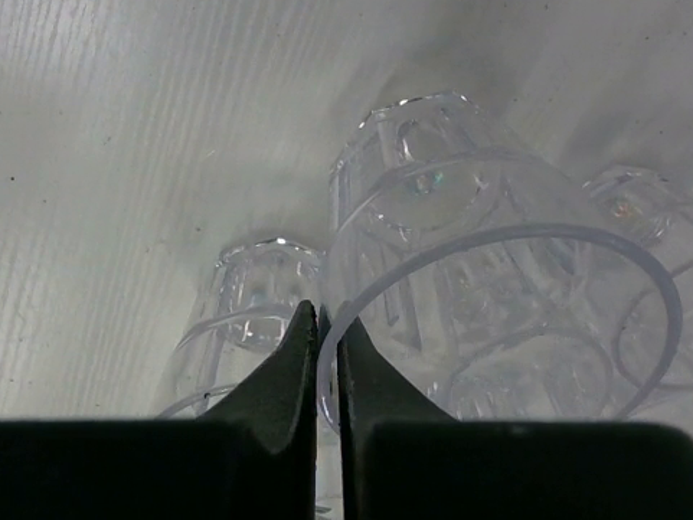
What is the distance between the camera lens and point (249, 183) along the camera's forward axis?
22.2 centimetres

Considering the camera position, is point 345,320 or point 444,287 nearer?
point 345,320

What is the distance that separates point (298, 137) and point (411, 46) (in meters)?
0.053

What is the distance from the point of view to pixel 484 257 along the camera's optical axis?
9.39 inches

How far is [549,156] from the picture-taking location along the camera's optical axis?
227mm

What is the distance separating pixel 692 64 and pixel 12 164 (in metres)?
0.259

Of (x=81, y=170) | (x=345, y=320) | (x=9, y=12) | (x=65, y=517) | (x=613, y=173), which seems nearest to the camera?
(x=65, y=517)

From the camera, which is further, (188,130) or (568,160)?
(568,160)

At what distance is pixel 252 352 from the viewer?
260mm

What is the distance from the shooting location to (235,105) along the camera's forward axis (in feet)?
0.665

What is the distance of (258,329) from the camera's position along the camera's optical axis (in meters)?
0.253

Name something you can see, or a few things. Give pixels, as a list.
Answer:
- cup [481, 247]

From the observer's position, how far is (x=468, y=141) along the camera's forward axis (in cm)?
21.2

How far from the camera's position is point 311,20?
18.8 centimetres

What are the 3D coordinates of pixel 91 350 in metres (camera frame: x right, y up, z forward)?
(-0.121, -0.043, 0.266)

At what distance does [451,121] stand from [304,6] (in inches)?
2.67

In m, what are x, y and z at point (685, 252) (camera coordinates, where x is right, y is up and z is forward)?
(0.150, 0.003, 0.251)

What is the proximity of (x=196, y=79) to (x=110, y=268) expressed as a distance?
3.69 inches
